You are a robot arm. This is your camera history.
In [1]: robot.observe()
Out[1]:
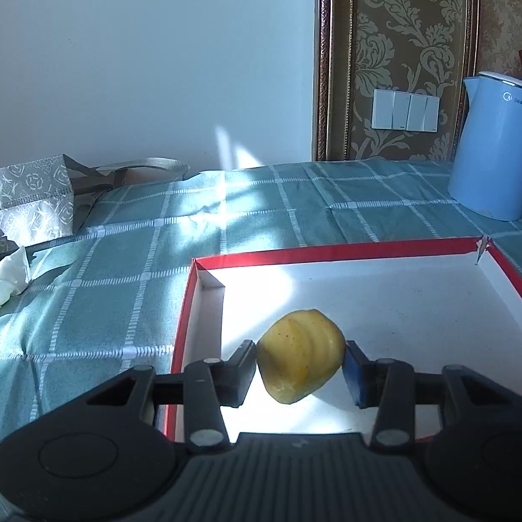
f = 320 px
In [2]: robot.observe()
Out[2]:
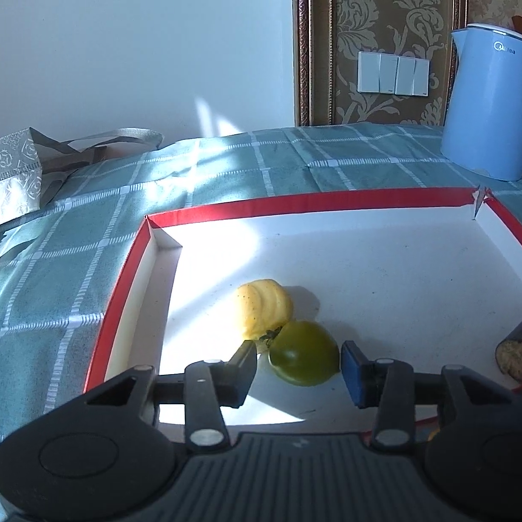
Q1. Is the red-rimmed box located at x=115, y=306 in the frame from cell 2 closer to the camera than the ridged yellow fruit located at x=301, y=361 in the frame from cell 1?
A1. no

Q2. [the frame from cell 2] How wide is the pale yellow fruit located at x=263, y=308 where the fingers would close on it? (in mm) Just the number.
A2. 31

